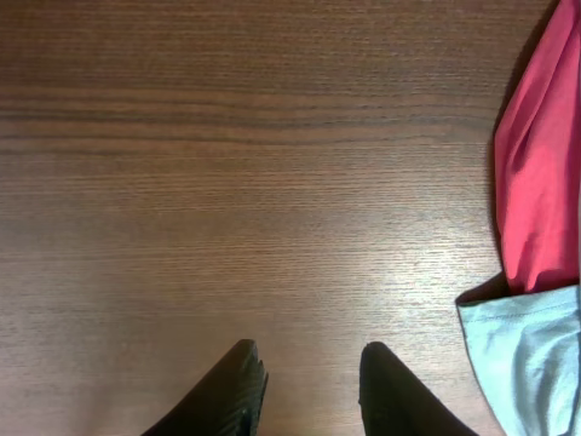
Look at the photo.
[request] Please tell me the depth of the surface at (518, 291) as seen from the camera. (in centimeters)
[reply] That's 27.2 centimeters.
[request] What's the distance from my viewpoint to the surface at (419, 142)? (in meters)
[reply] The depth is 0.234 meters.
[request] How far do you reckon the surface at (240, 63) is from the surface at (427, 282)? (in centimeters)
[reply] Roughly 19.0 centimeters in a straight line.
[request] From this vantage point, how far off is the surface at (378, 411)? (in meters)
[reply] I'd estimate 0.079 meters.
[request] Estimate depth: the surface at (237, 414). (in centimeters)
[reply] About 7.7 centimeters from the camera.
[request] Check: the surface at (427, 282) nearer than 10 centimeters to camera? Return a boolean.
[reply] false
